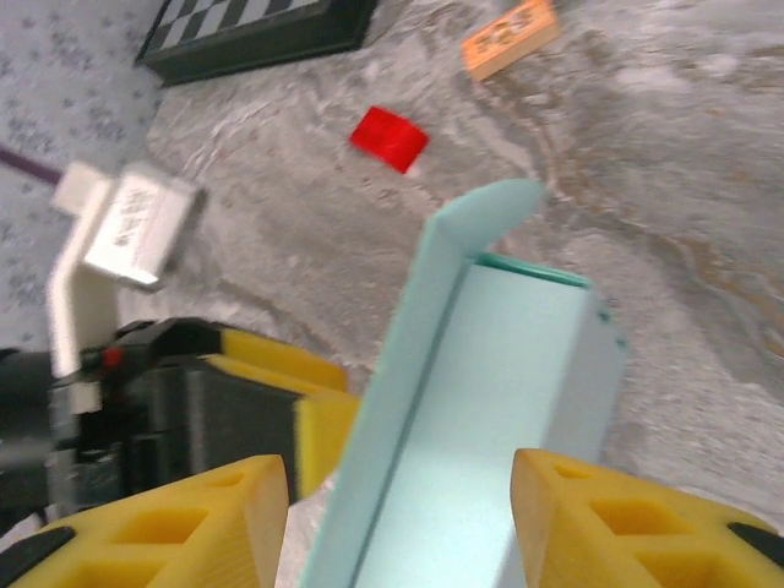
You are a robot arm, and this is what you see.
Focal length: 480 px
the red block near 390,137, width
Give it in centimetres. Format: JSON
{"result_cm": 3.2}

